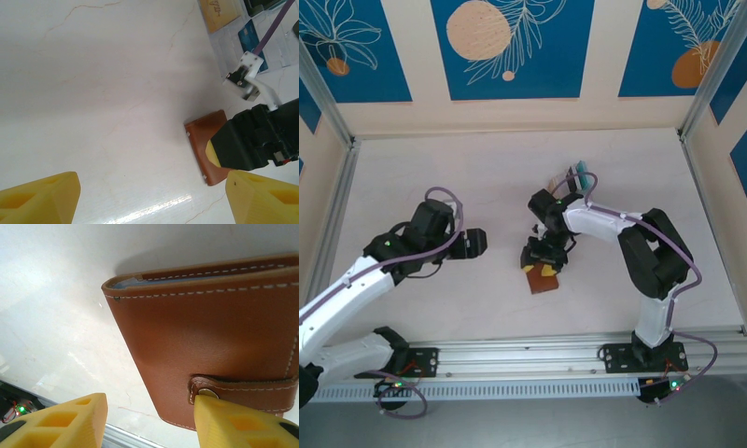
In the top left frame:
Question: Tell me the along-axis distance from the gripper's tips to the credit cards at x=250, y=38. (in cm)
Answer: 26.2cm from the fingertips.

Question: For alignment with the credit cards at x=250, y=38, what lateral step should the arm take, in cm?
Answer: Close to 16.8cm to the right.

